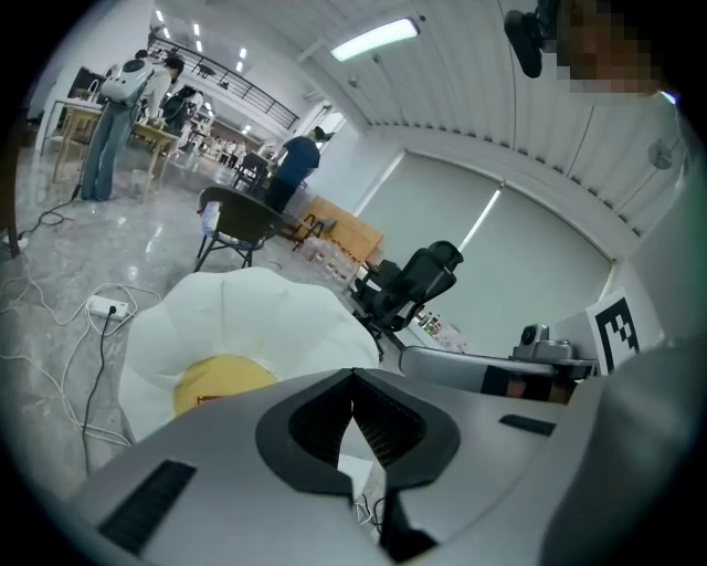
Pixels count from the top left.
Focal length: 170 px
(1) Need depth of the seat at 248,315 from the camera.
(a) 5 feet (b) 2 feet (c) 3 feet
Solution: b
(2) Need depth of the spot at pixel 309,212 from the camera.
(a) 3 feet (b) 11 feet (c) 6 feet (d) 2 feet
Solution: b
(3) Need depth of the spot at pixel 452,317 from the camera.
(a) 6 feet (b) 8 feet
Solution: a
(4) Need depth of the spot at pixel 210,269 from the camera.
(a) 2 feet (b) 8 feet (c) 4 feet
Solution: c
(5) Need depth of the spot at pixel 288,374 from the camera.
(a) 4 feet (b) 2 feet (c) 14 feet (d) 7 feet
Solution: b
(6) Need depth of the spot at pixel 440,334 from the camera.
(a) 4 feet (b) 6 feet (c) 2 feet
Solution: b
(7) Estimate the camera's range to the spot at pixel 294,285.
(a) 2 feet (b) 3 feet
Solution: a
(8) distance from camera to the spot at pixel 377,217?
(a) 12 feet (b) 4 feet (c) 6 feet (d) 8 feet
Solution: d
